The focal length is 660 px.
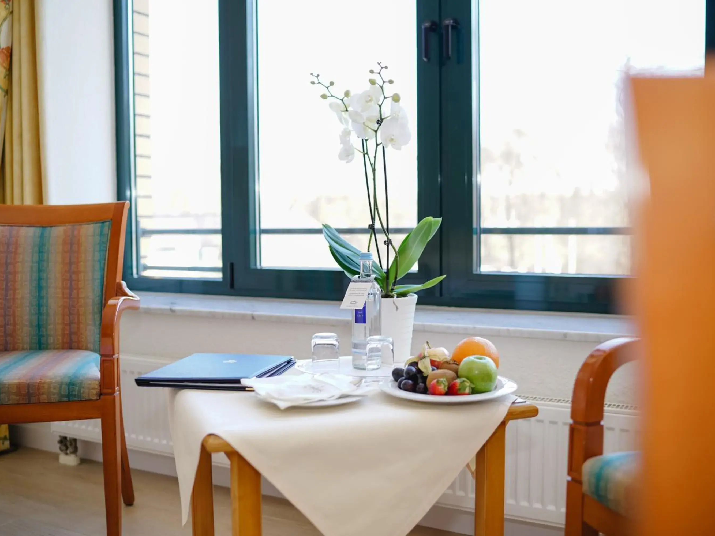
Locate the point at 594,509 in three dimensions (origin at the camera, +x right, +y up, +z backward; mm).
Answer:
(391, -398, -1084)

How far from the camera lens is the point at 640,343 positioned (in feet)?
1.37

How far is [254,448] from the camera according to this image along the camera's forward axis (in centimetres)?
103

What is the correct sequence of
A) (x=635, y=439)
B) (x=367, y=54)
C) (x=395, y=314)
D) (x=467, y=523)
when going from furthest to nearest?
(x=367, y=54) → (x=467, y=523) → (x=395, y=314) → (x=635, y=439)

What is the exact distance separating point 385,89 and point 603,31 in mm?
701

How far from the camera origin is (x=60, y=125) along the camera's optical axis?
2651 millimetres

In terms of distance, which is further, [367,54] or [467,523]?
[367,54]

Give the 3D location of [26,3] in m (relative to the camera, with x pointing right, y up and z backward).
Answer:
(-1.28, 1.03, -2.58)

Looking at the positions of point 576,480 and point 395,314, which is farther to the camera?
point 395,314

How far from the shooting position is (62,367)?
6.00ft

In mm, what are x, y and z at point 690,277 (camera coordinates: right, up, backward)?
(209, -6, -413)

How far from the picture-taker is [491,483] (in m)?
1.22

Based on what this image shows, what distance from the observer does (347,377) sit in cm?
129

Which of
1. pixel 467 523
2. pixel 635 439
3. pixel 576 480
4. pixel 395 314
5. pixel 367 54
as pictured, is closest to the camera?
pixel 635 439

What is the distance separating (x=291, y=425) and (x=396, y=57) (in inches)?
61.7

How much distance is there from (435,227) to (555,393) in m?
0.58

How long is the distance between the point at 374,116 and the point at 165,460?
164cm

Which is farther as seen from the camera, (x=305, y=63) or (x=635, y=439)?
(x=305, y=63)

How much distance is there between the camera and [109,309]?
73.1 inches

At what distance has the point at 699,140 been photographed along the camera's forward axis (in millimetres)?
418

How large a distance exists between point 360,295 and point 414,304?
18 cm

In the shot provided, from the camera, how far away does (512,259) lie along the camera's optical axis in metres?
2.14

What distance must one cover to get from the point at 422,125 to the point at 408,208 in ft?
0.94
